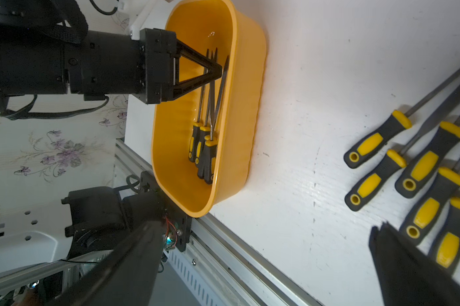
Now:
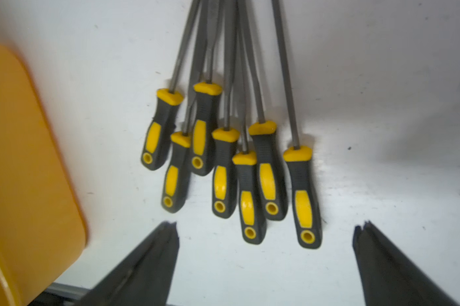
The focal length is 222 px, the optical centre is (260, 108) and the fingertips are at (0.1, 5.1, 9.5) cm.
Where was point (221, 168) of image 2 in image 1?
[434, 201]
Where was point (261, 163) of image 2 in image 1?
out of view
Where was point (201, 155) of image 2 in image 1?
[417, 180]
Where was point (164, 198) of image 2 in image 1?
[352, 195]
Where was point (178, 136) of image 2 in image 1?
[395, 154]
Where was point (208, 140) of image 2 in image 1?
[432, 172]
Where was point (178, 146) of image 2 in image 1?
[392, 162]
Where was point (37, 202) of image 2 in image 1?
[239, 143]
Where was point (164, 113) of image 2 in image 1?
[392, 130]
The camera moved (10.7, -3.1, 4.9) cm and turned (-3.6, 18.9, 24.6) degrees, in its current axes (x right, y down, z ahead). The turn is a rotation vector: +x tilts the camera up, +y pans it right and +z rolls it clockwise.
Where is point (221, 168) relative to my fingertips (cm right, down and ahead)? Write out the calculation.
Same point in image 1: (434, 201)
Lens distortion: small
With the camera's turn undone = (434, 201) rotated by (3.6, -18.9, -24.6) degrees = (352, 119)
Disparity in x = 352 - 221 = 131 px
Pixels from centre = 352 - 260 = 92 px
Depth = (focal length * move right - pixels from centre * move ahead) / disparity = (222 * 10.7 - 92 * 4.9) / 131 = (2375.4 - 450.8) / 131 = 1924.6 / 131 = 14.7 cm
Right of the camera ≈ -2.6 cm
Down from the camera ≈ 3.7 cm
Offset = (right, down, depth) - fingertips = (-2.6, 3.7, 14.7) - (0.1, 5.1, 9.5) = (-2.7, -1.4, 5.2) cm
Between the fingers? no
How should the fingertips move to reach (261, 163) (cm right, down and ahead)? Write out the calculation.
Same point in image 1: out of view, so can't triangulate
Estimated depth ≈ 13.7 cm
Right of the camera ≈ 0.1 cm
Down from the camera ≈ 3.2 cm
Offset = (right, down, depth) - fingertips = (0.1, 3.2, 13.7) - (0.1, 5.1, 9.5) = (0.0, -1.9, 4.2) cm
Between the fingers? no
